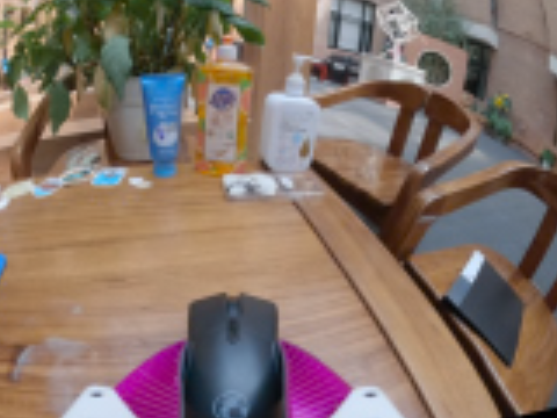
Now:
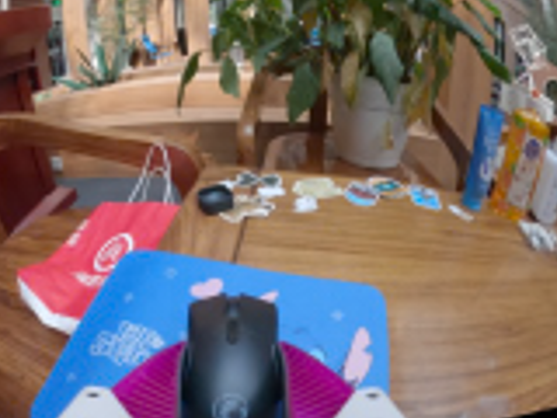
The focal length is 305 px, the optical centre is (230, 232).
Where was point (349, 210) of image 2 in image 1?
[29, 202]
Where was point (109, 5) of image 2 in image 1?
out of view
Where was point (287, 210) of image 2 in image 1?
out of view
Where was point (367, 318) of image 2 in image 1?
out of view
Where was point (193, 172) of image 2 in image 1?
out of view
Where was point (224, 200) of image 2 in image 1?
out of view
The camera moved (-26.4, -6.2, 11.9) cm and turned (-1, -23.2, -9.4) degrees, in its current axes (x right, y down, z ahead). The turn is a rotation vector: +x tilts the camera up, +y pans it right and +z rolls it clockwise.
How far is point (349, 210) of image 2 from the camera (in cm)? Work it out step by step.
Same point in image 1: (29, 202)
Lens distortion: too large to triangulate
Depth by eye: about 35.6 cm
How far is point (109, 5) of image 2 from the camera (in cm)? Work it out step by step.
Same point in image 1: out of view, so can't triangulate
Depth by eye: about 420.3 cm
